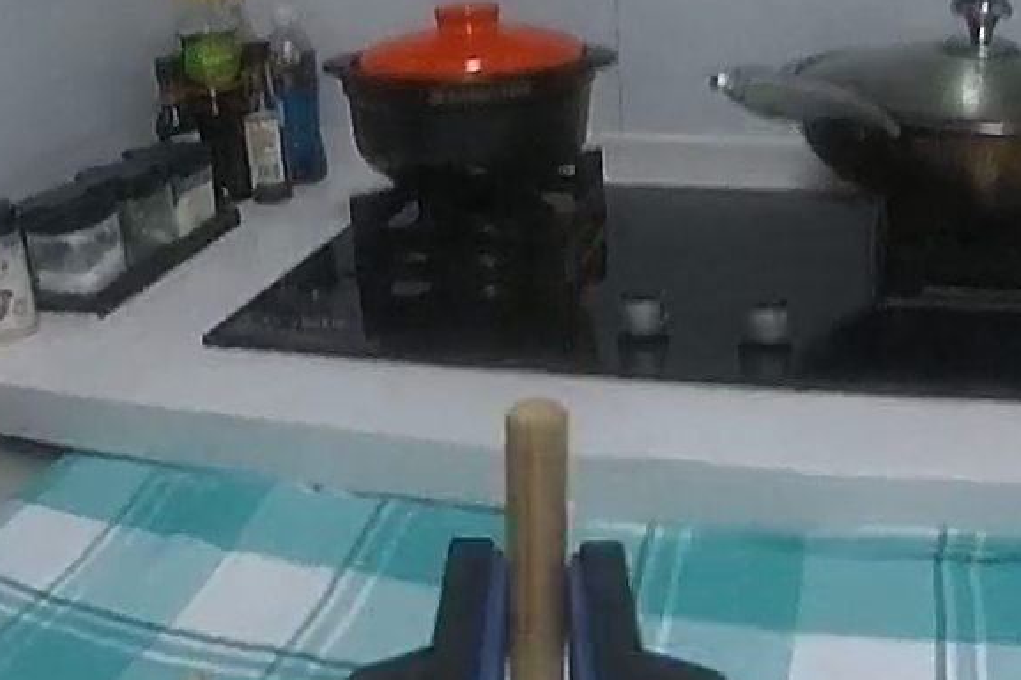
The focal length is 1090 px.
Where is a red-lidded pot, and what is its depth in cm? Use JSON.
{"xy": [473, 91], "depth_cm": 83.9}
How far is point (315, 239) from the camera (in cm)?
103.9
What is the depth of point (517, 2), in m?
1.157
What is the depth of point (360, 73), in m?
0.878
